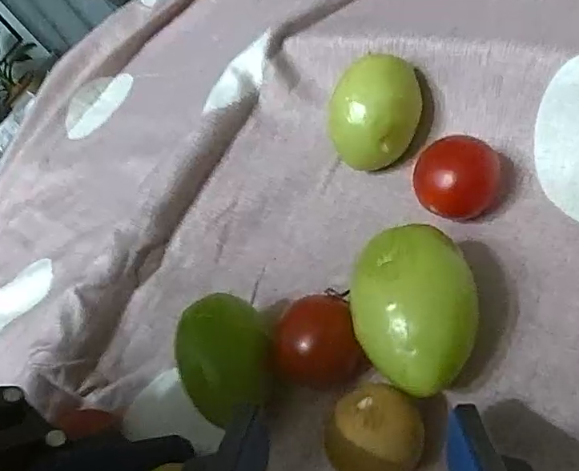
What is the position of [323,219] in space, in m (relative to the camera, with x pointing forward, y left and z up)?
(0.194, -0.014, 0.006)

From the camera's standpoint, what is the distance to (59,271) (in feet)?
0.89

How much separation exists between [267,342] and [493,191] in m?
0.09

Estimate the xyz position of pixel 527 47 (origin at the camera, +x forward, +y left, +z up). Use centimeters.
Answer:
(15.4, -8.3, 7.1)

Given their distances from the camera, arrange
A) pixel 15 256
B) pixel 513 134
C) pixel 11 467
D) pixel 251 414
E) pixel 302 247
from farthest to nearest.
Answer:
1. pixel 15 256
2. pixel 302 247
3. pixel 513 134
4. pixel 11 467
5. pixel 251 414

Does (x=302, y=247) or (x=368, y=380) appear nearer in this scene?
(x=368, y=380)

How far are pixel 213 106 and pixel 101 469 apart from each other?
0.543 ft

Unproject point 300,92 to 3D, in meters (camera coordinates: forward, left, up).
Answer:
(0.224, -0.004, 0.067)

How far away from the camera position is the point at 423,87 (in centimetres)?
18.8

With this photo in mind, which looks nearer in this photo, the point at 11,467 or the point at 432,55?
the point at 11,467

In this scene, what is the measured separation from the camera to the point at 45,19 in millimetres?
1880

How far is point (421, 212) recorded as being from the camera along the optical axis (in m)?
0.17

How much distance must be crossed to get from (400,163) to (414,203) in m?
0.02

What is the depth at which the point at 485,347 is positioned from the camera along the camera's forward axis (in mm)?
134

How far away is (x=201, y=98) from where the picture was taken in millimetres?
301

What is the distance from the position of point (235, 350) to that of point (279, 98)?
128 millimetres

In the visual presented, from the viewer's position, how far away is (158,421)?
0.18m

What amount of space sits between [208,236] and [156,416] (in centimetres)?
7.8

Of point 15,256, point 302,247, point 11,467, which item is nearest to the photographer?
point 11,467

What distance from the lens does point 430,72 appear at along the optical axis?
0.18m

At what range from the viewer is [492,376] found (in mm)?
128

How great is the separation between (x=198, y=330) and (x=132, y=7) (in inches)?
16.69

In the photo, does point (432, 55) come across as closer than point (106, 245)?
Yes
